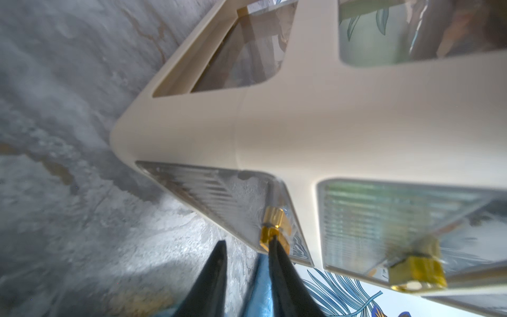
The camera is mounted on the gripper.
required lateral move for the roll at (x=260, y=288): right
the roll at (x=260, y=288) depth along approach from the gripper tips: 6.7 cm
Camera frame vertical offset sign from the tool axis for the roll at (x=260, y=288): down
